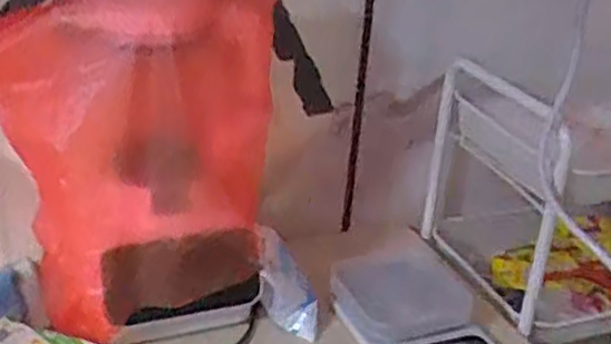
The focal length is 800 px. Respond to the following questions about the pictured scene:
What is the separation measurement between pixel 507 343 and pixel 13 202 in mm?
631

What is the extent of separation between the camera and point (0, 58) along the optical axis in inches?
30.88

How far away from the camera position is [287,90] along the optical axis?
1070 millimetres

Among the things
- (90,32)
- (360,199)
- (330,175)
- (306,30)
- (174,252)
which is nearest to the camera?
(90,32)

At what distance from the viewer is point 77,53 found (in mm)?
780

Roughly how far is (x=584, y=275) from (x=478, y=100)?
33.3 centimetres

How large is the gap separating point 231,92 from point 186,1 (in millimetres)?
132

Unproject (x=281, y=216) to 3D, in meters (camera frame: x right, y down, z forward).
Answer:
(-0.035, 0.065, 1.173)

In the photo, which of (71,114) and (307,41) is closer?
(71,114)

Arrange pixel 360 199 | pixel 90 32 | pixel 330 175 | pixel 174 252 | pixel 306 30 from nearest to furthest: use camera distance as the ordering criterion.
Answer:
pixel 90 32 < pixel 174 252 < pixel 306 30 < pixel 330 175 < pixel 360 199

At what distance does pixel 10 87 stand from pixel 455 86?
569 millimetres

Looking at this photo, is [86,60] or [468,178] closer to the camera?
[86,60]

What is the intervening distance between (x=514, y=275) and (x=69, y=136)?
72.6cm

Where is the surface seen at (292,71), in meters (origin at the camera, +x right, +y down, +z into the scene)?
(-0.017, -0.131, 1.055)

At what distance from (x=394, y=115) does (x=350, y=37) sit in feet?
0.535

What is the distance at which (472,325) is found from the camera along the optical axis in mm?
994

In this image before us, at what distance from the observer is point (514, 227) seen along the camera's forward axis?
4.178 feet

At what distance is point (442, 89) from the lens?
1060mm

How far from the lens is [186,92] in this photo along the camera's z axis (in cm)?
84.9

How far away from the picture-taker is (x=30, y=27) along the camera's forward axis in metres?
0.778

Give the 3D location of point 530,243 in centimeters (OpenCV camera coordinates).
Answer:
(35.6, 11.4, 129.6)

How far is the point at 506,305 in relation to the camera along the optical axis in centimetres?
106.4
